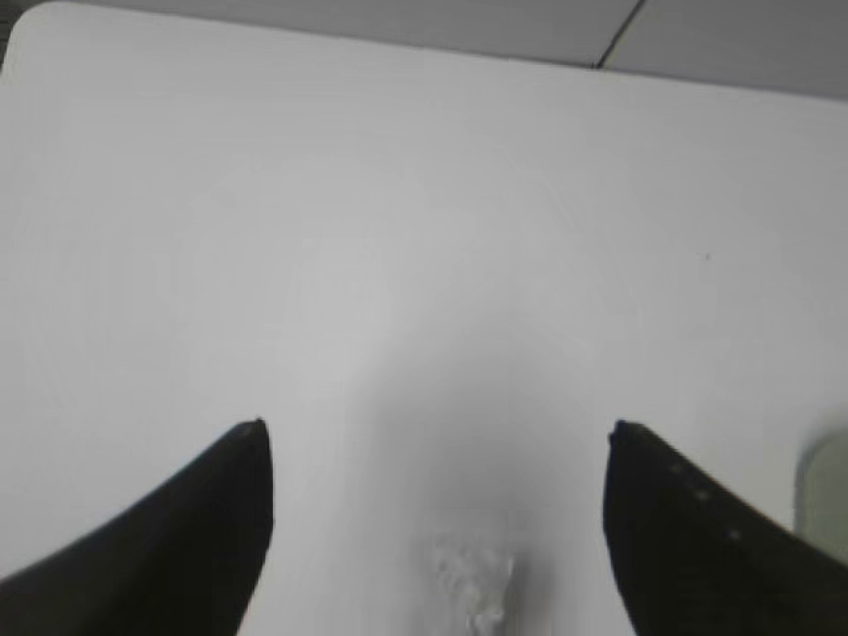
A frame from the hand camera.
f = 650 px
The crumpled tissue seen at <473, 583>: how far in front of the fingers, along the direction the hand points? I need it in inches. Number only. -> 7.0
In the photo, does the crumpled tissue seen at <473, 583> appear to the left of the hand? Reply YES or NO. -> NO
In its own camera frame, must the tool tip rise or drop to point straight at the crumpled tissue seen at <473, 583>? -> down
